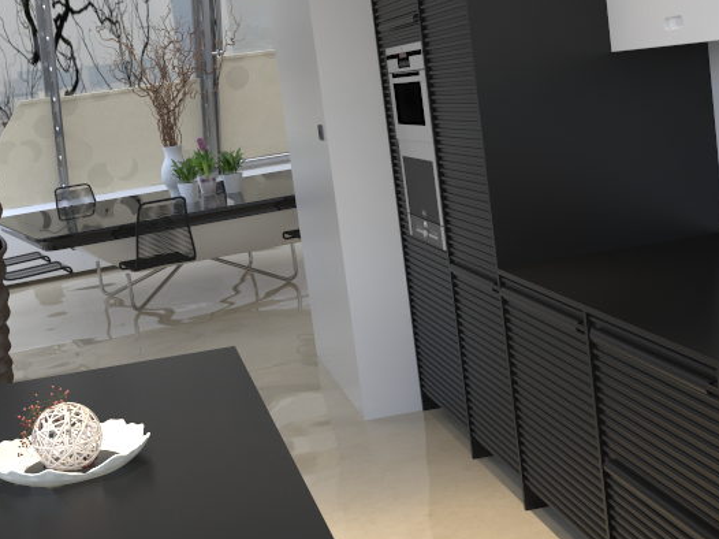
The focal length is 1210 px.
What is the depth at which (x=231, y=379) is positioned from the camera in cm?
304

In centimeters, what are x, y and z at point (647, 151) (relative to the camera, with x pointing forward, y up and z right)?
(417, 40, 97)

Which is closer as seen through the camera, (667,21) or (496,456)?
(667,21)

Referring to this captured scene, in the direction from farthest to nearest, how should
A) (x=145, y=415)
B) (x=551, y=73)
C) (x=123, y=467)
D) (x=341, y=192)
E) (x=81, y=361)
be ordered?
(x=81, y=361) > (x=341, y=192) > (x=551, y=73) > (x=145, y=415) > (x=123, y=467)

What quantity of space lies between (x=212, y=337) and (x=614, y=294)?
4.75 metres

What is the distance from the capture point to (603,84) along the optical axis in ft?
13.5

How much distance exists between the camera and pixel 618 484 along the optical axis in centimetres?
338

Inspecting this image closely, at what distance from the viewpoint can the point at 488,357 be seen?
175 inches

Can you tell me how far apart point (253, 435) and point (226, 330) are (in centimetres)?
559

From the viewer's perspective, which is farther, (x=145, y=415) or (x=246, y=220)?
(x=246, y=220)

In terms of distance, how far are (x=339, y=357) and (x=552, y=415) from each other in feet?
7.74

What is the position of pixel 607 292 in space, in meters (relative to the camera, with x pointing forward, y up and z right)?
(3.52, -0.06, 0.71)

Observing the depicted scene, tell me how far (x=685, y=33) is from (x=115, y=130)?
902 centimetres

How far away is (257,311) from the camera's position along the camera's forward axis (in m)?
8.61

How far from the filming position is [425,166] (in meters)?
4.86

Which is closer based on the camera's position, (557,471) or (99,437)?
(99,437)

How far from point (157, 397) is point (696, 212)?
7.06 ft

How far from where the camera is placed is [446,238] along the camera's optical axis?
15.5 feet

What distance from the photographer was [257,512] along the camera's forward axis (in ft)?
6.80

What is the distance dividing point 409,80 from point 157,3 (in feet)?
24.5

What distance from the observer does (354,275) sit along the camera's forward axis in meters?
5.48

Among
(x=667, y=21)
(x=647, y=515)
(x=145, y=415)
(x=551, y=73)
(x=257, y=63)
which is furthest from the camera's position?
(x=257, y=63)

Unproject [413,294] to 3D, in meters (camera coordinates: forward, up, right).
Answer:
(5.50, -0.11, 0.24)
